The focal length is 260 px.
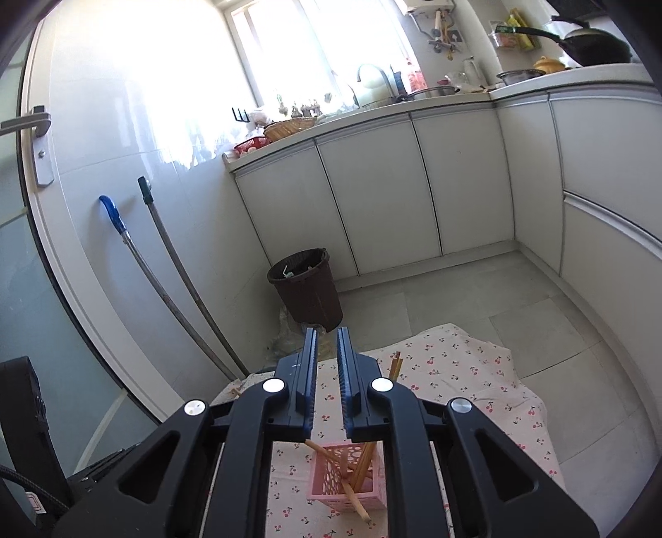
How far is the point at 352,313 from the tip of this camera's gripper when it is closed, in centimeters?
99.3

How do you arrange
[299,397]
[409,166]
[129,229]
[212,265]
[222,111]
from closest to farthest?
[299,397], [129,229], [212,265], [409,166], [222,111]

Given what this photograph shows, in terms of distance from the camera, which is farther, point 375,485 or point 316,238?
point 316,238

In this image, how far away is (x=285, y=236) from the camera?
1.15 m

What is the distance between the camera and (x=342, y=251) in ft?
3.75

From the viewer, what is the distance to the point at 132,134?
0.50 meters

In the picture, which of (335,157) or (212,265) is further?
(335,157)

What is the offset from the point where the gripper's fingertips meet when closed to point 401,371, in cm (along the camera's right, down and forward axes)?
(13.6, 14.0, 29.5)

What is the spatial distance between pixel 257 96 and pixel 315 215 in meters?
1.11

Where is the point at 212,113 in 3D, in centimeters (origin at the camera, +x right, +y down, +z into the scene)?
(-52.6, -74.4, 92.7)

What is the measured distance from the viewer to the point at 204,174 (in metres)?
0.85

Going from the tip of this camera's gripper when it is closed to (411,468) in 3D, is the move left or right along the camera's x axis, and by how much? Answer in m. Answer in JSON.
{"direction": "right", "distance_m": 0.019}

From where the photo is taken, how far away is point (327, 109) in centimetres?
134.3

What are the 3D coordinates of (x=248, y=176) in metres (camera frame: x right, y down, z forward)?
(-0.342, -0.426, 1.034)

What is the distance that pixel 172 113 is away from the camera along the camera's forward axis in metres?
0.67

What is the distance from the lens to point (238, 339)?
86.3 cm

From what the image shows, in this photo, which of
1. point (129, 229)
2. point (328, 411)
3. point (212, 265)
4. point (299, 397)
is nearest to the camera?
point (299, 397)

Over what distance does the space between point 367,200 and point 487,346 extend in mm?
765

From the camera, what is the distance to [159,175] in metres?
0.62

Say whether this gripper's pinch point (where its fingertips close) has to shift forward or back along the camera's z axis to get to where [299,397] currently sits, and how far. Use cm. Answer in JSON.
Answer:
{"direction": "back", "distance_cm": 5.4}

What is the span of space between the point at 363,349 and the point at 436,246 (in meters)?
0.56

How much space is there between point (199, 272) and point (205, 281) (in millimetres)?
36

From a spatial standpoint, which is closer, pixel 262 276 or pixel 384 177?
pixel 384 177

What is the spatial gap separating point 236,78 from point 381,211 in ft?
4.14

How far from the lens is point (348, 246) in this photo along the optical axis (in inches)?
44.37

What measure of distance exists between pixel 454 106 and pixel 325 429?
1.14 metres

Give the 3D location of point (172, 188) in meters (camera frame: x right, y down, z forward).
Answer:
(-0.490, -0.270, 0.676)
